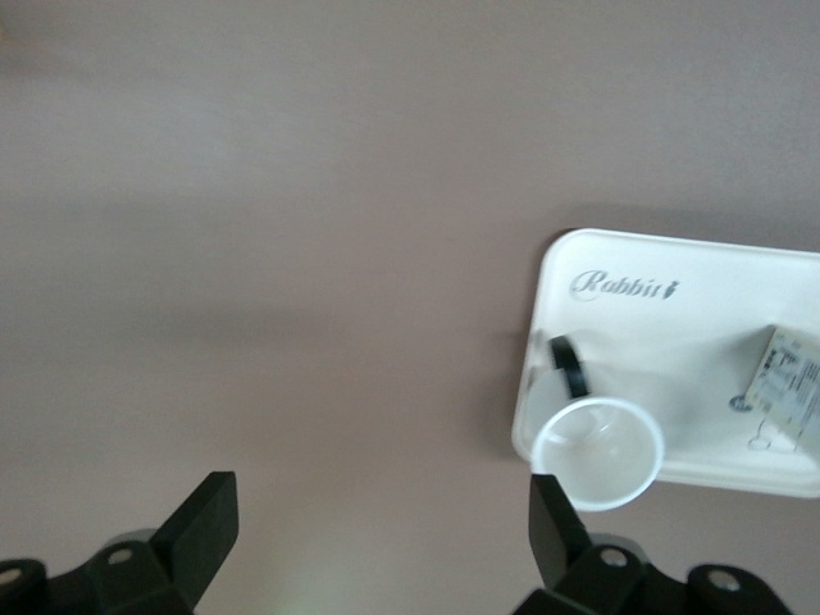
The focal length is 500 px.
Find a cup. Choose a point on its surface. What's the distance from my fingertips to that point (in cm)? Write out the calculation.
Where the fingertips would meet: at (382, 500), depth ≈ 16.4 cm
Cup: at (598, 442), depth ≈ 45.7 cm
Ahead = object depth − fingertip depth = 45.7 − 16.4 = 29.3 cm
Right of the fingertips ≈ 18.1 cm
Down from the fingertips ≈ 5.8 cm
Straight-line distance = √(ahead² + right² + down²) = √(29.3² + 18.1² + 5.8²) = 34.9 cm
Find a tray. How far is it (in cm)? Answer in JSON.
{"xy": [670, 319], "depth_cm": 42.4}
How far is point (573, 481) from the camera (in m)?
0.415
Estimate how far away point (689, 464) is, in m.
0.462
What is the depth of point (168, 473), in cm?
50.6
